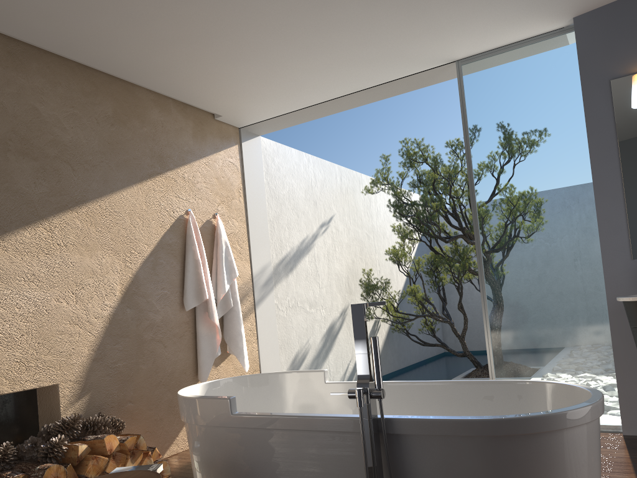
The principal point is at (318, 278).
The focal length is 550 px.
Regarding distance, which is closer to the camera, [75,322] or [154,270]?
[75,322]

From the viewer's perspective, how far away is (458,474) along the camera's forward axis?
6.63 ft

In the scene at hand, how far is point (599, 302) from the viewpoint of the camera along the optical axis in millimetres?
4019

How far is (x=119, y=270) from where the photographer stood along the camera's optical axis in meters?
4.19

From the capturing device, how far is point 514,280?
4.32 m

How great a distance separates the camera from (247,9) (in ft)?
11.4

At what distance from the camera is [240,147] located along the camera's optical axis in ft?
18.7

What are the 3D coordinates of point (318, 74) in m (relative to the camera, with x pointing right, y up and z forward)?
(0.00, 1.69, 4.55)

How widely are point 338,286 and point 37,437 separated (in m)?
4.31

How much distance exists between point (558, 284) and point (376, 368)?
8.60ft

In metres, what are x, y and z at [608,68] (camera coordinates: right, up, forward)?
(2.04, 1.48, 3.88)

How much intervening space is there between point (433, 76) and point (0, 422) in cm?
427

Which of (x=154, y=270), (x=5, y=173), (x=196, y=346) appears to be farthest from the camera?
(x=196, y=346)

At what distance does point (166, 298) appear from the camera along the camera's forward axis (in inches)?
180

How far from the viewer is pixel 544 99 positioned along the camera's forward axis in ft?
13.8

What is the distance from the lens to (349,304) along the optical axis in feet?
24.2

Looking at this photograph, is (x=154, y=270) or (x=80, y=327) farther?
(x=154, y=270)

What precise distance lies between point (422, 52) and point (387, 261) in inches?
181

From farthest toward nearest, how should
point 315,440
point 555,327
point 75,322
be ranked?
point 555,327 → point 75,322 → point 315,440

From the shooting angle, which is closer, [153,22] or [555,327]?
[153,22]

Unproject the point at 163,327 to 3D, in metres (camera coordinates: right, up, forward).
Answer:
(-1.27, -0.39, 4.51)

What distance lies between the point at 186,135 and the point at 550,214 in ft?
10.4

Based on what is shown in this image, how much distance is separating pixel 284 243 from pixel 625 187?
3.46m
